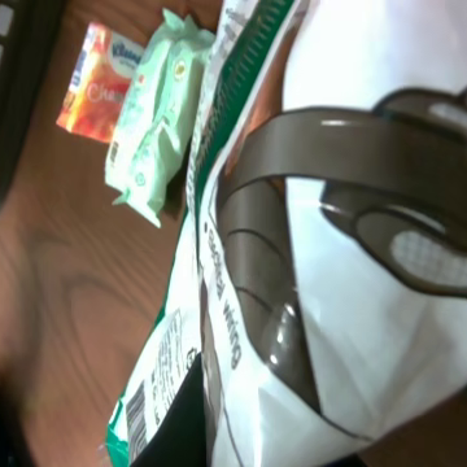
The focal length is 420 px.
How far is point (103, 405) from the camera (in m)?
0.314
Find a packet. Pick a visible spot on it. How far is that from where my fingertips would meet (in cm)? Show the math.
Where the fingertips would meet: pixel (232, 386), depth ≈ 9.5 cm
Packet: pixel (112, 52), depth ≈ 27.9 cm
Forward = object depth - fingertip depth = 27.9 - 9.5 = 18.4 cm
Right of the fingertips ≈ -8.1 cm
Down from the fingertips ≈ -15.4 cm
Total distance = √(forward² + right² + down²) = √(18.4² + (-8.1)² + (-15.4)²) = 25.3 cm
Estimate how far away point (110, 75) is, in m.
0.285
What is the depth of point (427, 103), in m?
0.066
